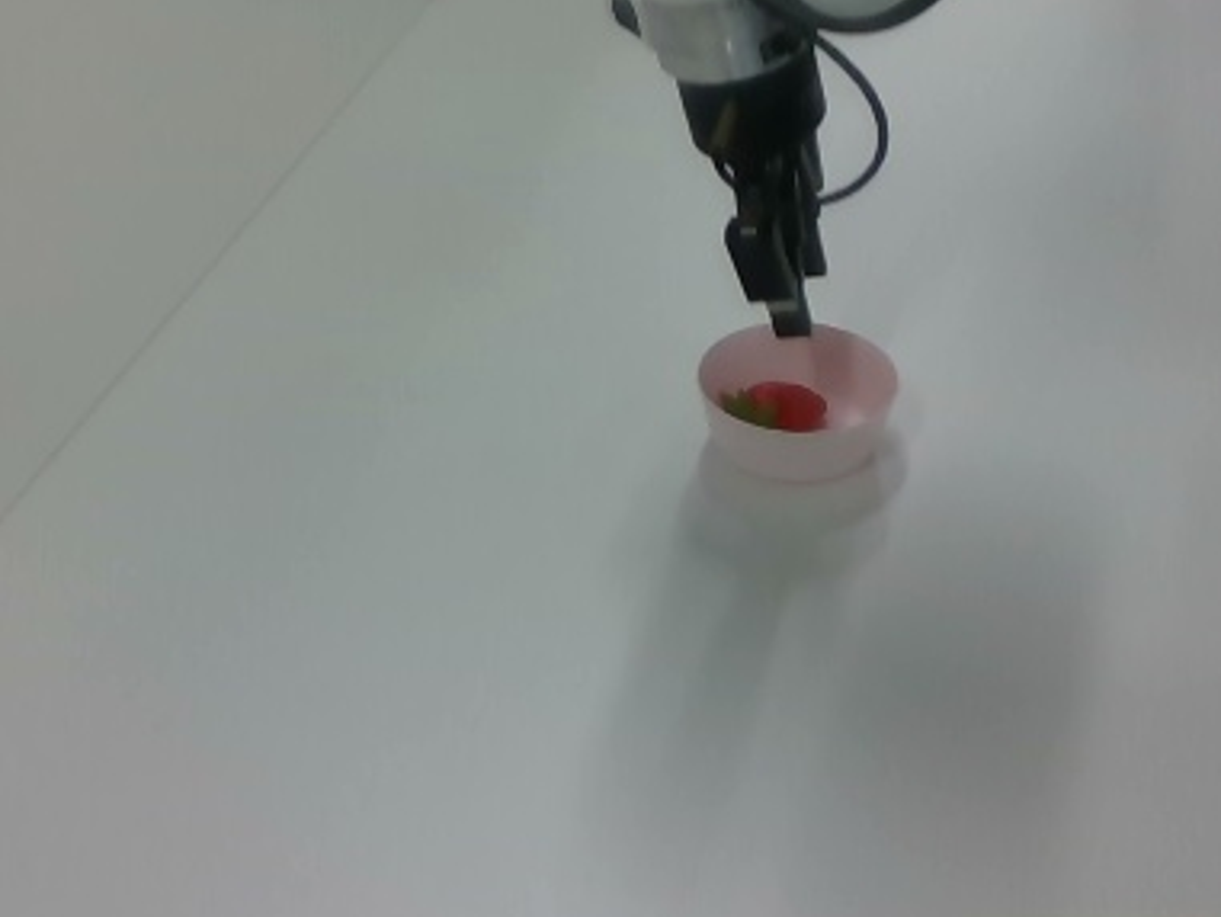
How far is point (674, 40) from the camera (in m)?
1.01
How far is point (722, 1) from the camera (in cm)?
98.5
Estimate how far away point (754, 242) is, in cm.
104.8
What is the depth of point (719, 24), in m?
0.99
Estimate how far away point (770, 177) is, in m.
1.05
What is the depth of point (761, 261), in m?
1.06
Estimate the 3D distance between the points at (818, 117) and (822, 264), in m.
0.13
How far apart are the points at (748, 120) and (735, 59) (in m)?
0.04
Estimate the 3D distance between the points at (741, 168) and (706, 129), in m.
0.03
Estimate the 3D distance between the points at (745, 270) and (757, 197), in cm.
4.1
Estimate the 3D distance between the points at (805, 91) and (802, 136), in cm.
2.4
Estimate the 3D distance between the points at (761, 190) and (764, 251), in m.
0.04
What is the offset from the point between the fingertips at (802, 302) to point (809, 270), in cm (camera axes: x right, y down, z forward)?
0.7, -2.0, 1.6
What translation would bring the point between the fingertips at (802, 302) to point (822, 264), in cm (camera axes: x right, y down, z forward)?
1.3, -2.3, 1.0
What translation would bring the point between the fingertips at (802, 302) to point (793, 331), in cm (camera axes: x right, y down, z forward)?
-1.3, 1.9, -3.5
